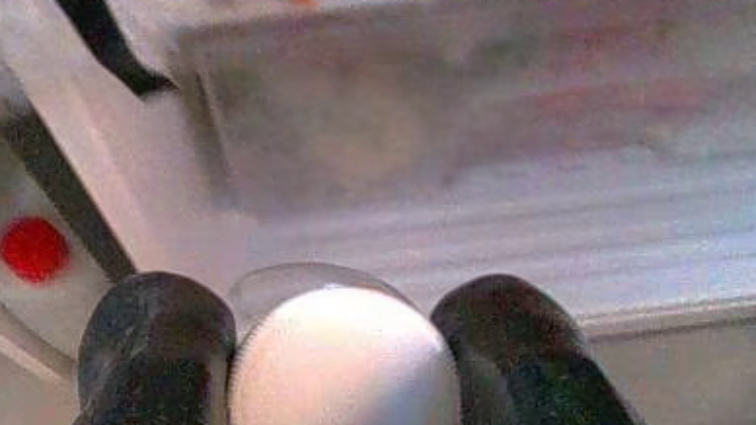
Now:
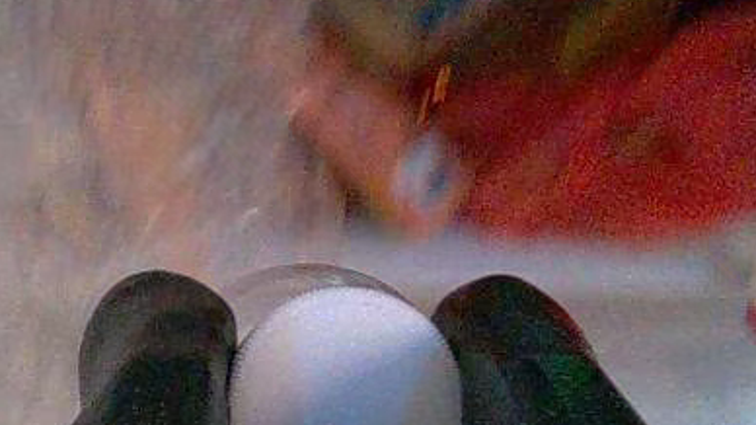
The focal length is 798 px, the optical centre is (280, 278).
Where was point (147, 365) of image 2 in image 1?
on the gripper
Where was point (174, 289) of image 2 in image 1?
on the gripper
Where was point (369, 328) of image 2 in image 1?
moved
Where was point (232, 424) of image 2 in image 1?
moved
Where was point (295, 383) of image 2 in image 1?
moved
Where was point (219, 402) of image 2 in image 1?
on the gripper
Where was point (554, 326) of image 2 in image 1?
on the gripper
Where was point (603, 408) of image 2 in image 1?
on the gripper
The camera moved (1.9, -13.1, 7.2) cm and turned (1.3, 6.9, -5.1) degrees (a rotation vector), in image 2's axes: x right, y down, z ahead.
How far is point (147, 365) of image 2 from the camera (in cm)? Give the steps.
Match in image 1: it moves with the camera, so can't triangulate
Depth ~ 7.8 cm
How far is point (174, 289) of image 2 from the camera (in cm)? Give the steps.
Match in image 1: it moves with the camera, so can't triangulate
Depth ~ 9.7 cm
